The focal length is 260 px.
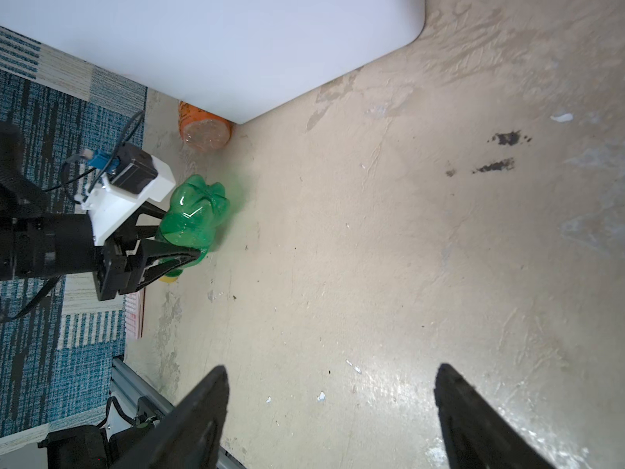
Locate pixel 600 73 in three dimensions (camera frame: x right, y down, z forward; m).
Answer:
(0.164, -0.086, 0.138)

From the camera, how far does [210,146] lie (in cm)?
39.6

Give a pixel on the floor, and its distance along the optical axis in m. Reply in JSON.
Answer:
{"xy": [406, 244], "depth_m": 0.207}

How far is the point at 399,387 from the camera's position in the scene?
0.662 feet

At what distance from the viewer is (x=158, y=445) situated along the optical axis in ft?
0.213

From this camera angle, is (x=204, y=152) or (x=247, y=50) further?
(x=204, y=152)

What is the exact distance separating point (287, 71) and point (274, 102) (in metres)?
0.060

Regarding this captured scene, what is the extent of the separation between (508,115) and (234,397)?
0.394 m

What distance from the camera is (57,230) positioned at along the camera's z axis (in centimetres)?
26.4

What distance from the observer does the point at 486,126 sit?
174mm

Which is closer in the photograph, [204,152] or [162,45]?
[162,45]

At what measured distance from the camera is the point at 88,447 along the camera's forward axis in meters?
0.388

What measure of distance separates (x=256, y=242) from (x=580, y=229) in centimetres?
29.7

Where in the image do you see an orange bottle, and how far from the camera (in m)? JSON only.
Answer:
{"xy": [204, 129], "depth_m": 0.365}

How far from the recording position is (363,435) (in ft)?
0.719

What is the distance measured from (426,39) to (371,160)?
99 millimetres

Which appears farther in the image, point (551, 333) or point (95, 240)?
point (95, 240)

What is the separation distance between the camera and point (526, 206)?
156 mm

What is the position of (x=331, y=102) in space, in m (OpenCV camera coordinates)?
(0.021, -0.128, 0.271)
